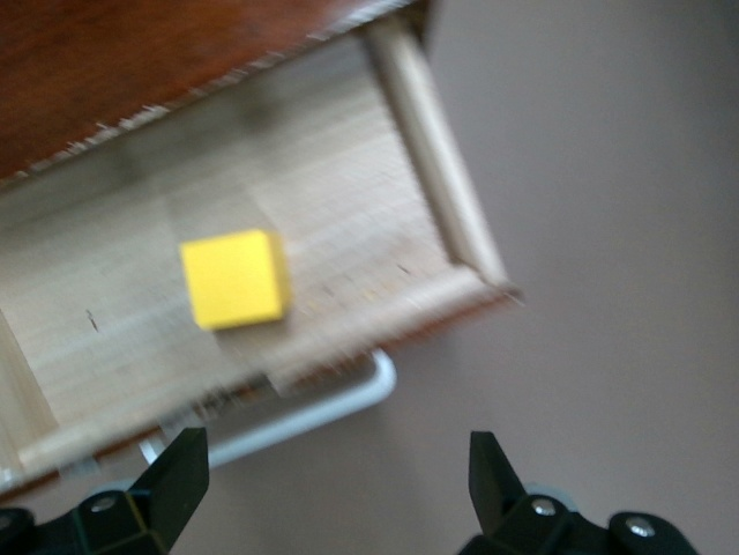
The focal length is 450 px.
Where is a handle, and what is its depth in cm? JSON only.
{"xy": [311, 411], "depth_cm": 27.8}
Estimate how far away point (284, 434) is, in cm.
27.8
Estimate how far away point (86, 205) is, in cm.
29.4
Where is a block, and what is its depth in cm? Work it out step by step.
Position in the image: (236, 279)
Opposite edges: (188, 289), (288, 270)
Size in pixels = √((288 - 188)² + (289 - 270)²) = 102 px
Real size ≈ 6.0 cm
Depth = focal length × real size / size in pixels = 450 × 6.0 / 102 = 26.5 cm
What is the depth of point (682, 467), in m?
0.426
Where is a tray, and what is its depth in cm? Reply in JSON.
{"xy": [346, 174], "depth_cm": 29.4}
